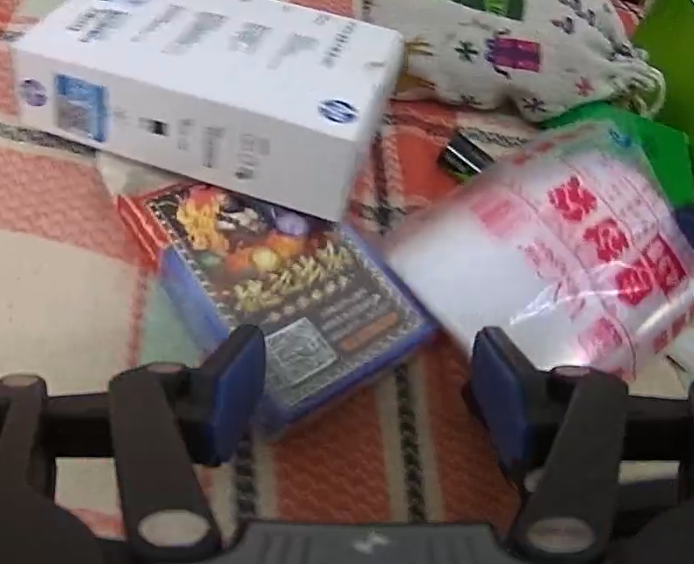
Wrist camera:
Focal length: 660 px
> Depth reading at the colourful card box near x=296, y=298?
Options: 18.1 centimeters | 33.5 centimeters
18.1 centimeters
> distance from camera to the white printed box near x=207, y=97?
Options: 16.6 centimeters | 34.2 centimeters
16.6 centimeters
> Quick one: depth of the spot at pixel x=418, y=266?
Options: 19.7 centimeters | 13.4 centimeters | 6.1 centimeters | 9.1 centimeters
19.7 centimeters
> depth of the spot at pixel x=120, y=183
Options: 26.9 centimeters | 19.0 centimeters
19.0 centimeters
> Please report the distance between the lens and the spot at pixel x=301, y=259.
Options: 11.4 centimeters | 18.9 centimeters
18.9 centimeters
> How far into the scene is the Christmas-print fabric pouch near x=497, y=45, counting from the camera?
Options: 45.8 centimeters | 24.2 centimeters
24.2 centimeters
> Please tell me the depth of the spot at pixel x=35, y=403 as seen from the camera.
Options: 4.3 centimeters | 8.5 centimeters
8.5 centimeters
